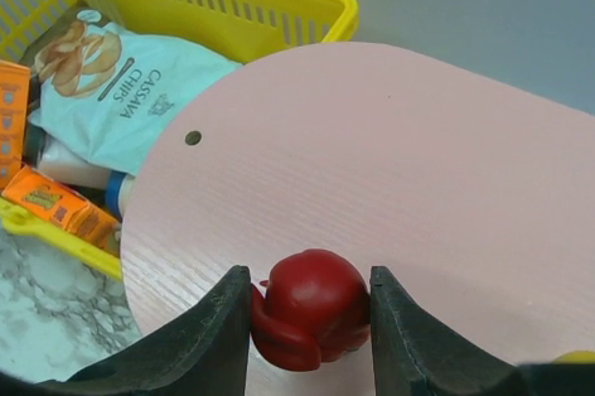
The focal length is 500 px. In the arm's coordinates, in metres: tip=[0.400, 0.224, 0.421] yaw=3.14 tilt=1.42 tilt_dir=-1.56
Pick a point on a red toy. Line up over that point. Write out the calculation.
Red toy: at (310, 320)
Going straight down, the gripper lands at: (312, 276)
Error right in the picture ≈ 0.000 m
Error up in the picture ≈ -0.017 m
Picture right, in the arm's axes = (cos(yaw), sin(yaw)) = (cos(3.14), sin(3.14)) = (-1.000, 0.002)
Picture up, in the arm's axes = (-sin(yaw), cos(yaw)) = (-0.002, -1.000)
Move = error right * picture right + error up * picture up = 0.000 * (-1.000, 0.002) + (-0.017) * (-0.002, -1.000) = (0.000, 0.017) m
Goal = tip + move = (0.400, 0.224) + (0.000, 0.017) = (0.400, 0.241) m
Distance to move = sqrt(0.000^2 + 0.017^2) = 0.017 m
Lined up to begin with (within 0.02 m)? 0.017 < 0.02, so yes
